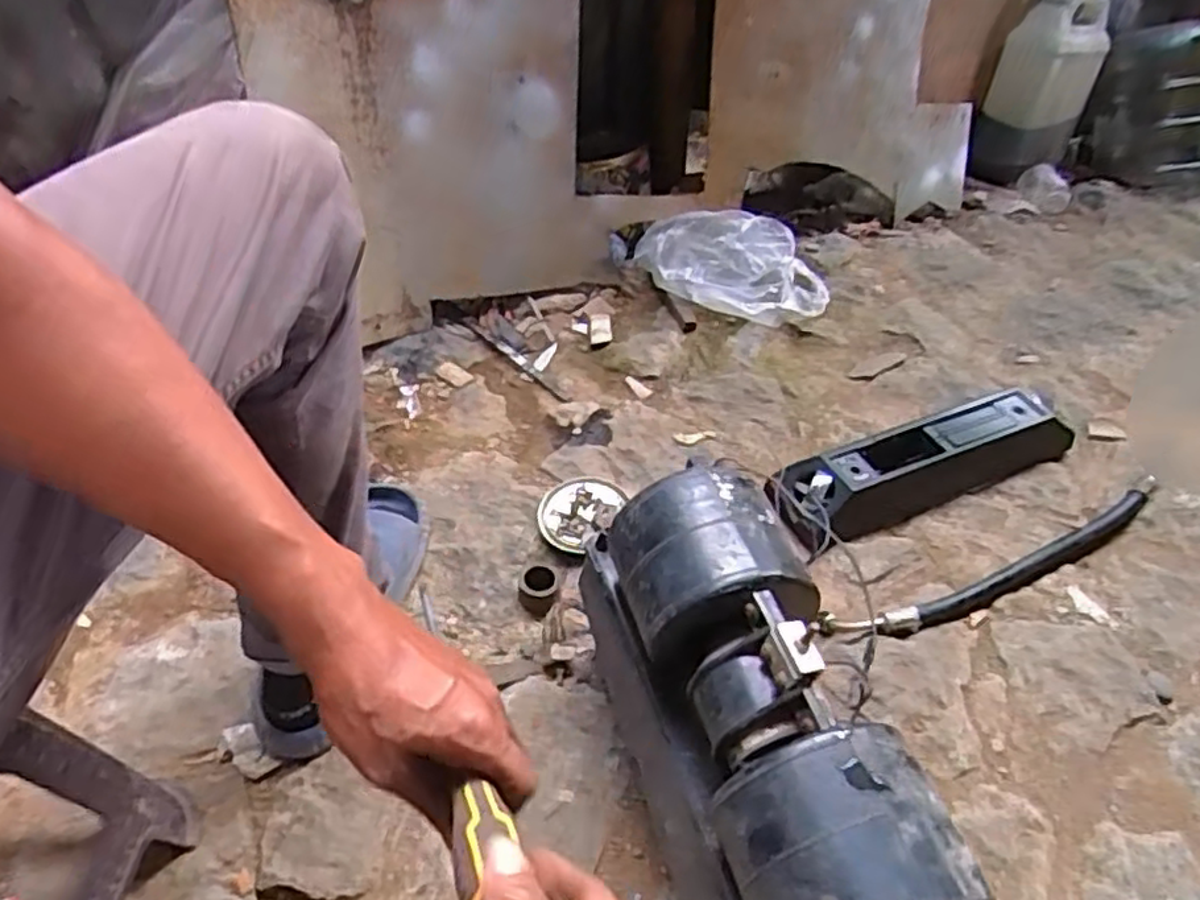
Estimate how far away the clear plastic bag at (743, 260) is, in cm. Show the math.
Endpoints: (634, 246), (829, 300)
Actual size ~ 29.4 cm
Size in pixels = sqrt((829 - 634)**2 + (300 - 246)**2) = 202 px
Focal length ~ 820 px
Depth = focal length * actual size / size in pixels = 820 * 29.4 / 202 = 119.3 cm
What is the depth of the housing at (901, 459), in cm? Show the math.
Endpoints: (780, 516), (1061, 417)
Actual size ~ 35.0 cm
Size in pixels = sqrt((1061 - 780)**2 + (516 - 417)**2) = 298 px
Depth = focal length * actual size / size in pixels = 820 * 35.0 / 298 = 96.3 cm
